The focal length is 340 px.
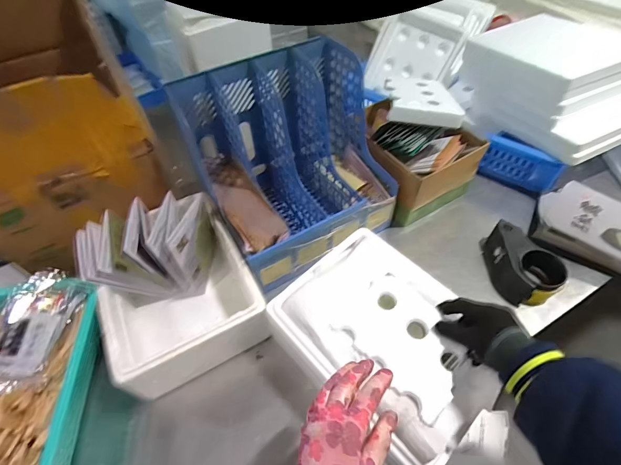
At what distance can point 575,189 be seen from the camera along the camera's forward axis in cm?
74.4

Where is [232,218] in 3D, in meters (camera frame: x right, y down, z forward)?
(-0.137, -0.025, 0.597)

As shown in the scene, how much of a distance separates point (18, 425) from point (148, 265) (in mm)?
274

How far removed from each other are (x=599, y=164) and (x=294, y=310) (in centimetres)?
81.6

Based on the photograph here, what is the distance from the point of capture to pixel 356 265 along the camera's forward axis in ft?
1.770

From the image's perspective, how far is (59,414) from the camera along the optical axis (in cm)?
44.6

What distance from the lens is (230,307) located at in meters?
0.637

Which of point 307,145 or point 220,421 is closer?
point 220,421

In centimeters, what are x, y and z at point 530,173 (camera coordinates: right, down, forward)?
(49.5, -13.2, 76.3)

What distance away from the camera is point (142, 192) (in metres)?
0.613

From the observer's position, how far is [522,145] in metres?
0.772

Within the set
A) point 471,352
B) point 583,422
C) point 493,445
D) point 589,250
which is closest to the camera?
point 583,422

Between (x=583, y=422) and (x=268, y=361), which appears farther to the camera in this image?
(x=268, y=361)

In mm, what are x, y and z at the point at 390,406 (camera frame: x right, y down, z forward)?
(96, 209, 407)

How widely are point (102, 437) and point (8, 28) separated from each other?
0.960 meters

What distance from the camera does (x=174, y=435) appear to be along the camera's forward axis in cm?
51.2

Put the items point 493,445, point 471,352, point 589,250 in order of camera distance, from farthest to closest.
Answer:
1. point 589,250
2. point 493,445
3. point 471,352

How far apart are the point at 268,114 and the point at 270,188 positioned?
0.657 feet

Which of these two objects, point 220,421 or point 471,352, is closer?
point 471,352

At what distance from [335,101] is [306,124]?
82 millimetres

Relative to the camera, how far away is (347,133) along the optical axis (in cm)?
73.6

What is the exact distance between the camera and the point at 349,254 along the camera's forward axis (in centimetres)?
55.3
